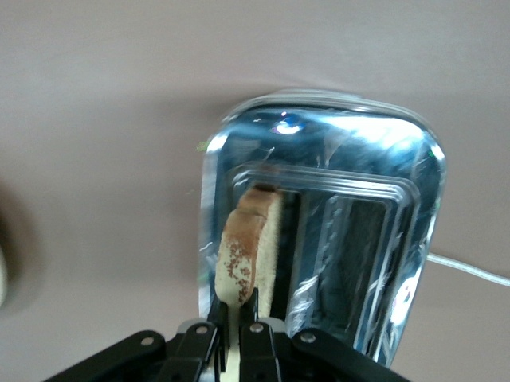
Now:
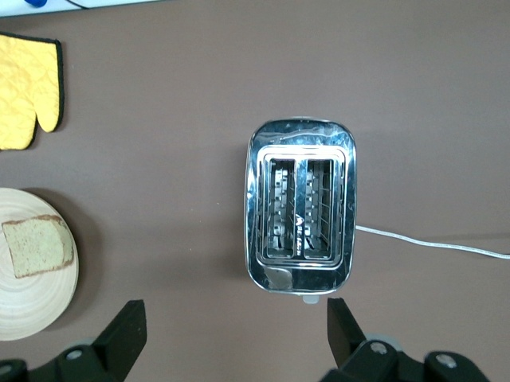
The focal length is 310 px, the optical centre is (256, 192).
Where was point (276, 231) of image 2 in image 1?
hidden
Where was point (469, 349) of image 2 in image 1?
out of view
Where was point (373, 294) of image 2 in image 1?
[403, 332]
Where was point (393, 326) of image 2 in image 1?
[422, 370]
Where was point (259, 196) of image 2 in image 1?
hidden
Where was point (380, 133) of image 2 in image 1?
[474, 99]
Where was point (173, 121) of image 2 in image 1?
[115, 54]
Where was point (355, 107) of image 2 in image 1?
[439, 46]
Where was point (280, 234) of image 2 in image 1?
hidden
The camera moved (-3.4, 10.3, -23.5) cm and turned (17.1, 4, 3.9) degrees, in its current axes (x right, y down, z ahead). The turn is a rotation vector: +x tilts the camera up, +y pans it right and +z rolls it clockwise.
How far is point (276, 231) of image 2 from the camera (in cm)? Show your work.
In image 1: hidden, so can't triangulate
Depth by eye ≈ 51.8 cm
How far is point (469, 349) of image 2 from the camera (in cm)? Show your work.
In image 1: out of view, so can't triangulate
Depth by eye ≈ 60.0 cm
